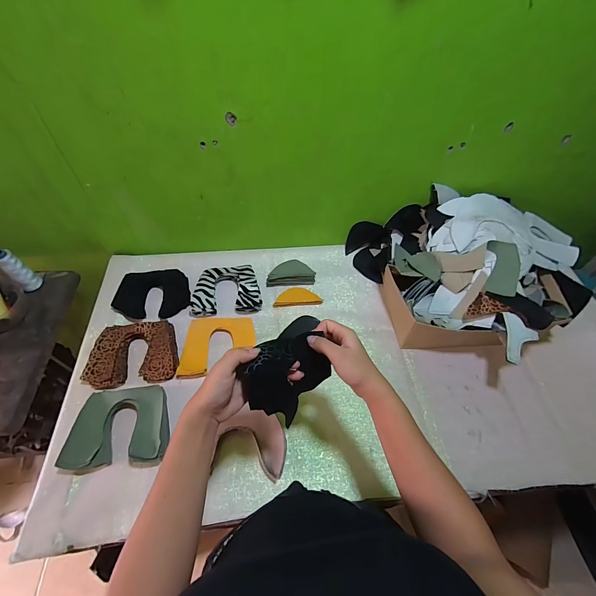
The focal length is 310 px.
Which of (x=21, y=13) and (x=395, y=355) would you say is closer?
(x=21, y=13)

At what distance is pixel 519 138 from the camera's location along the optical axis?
0.668 m

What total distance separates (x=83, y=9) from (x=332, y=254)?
0.633 m

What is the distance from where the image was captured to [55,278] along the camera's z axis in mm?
782

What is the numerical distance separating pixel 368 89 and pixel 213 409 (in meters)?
0.605

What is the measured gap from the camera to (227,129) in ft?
1.948

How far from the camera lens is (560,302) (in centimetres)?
64.0

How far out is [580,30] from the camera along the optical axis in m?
0.525

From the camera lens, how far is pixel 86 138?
0.589 metres

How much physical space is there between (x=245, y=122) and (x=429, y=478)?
63.7cm

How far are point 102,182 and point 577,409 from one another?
1.082 meters

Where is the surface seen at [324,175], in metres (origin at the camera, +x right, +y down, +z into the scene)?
(0.060, -0.276, 0.698)

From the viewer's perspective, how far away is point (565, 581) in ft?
3.481

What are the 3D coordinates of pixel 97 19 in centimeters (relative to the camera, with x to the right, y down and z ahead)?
(-28.8, -40.1, 44.6)

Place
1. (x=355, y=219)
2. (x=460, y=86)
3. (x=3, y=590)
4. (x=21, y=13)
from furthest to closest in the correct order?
(x=3, y=590) → (x=355, y=219) → (x=460, y=86) → (x=21, y=13)

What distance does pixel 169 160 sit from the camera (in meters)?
0.629

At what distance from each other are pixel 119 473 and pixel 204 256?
513 millimetres

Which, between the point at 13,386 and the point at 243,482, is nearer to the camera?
the point at 243,482

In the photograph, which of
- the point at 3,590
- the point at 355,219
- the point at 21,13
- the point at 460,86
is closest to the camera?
the point at 21,13

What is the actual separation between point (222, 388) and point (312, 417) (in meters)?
0.306

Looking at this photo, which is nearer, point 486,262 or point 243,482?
point 243,482

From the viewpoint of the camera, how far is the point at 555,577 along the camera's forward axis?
1.077 metres

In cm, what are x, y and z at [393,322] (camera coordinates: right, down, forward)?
(22.3, 5.7, 72.5)
